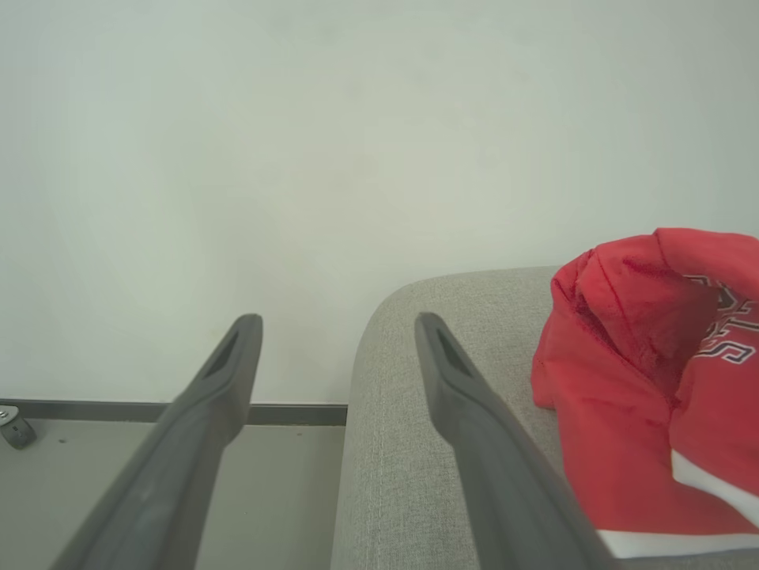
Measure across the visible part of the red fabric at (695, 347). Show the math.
Physical size ≈ 13.3 cm
Opposite edges: (695, 230), (695, 533)
Apparent size = 533 - 230 = 303 px
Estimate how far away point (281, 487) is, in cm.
61.2
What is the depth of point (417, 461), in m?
0.24
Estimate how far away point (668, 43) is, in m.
0.35
